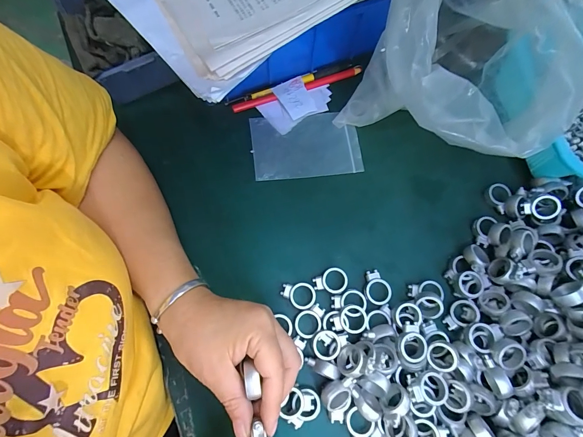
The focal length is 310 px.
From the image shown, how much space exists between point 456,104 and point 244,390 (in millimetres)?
275

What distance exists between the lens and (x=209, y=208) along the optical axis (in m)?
0.341

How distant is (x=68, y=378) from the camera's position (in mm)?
187

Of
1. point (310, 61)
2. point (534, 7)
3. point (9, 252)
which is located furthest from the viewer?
point (310, 61)

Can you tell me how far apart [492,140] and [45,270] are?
1.121ft

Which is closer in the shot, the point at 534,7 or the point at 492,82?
the point at 534,7

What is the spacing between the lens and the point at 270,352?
217mm

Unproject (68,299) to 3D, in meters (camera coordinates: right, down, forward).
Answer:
(-0.135, 0.049, 0.186)

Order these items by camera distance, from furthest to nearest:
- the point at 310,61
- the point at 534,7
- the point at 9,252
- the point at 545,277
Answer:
the point at 310,61 → the point at 545,277 → the point at 534,7 → the point at 9,252

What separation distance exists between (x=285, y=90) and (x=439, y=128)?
0.187 meters

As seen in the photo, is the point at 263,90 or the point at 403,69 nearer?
the point at 403,69

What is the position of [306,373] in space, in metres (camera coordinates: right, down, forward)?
(0.014, 0.148, 0.292)

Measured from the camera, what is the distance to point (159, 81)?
0.369 m

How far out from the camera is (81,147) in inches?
8.99

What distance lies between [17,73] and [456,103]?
304 millimetres

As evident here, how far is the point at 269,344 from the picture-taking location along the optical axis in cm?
21.9

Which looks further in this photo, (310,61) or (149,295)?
(310,61)

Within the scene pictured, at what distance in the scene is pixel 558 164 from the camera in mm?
325

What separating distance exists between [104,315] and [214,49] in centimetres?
22.5

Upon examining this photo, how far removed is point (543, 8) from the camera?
0.228 metres

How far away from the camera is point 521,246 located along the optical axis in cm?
30.0

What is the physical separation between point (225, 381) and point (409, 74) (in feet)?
0.861

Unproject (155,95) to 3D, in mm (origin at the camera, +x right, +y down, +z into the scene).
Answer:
(-169, -153, 382)
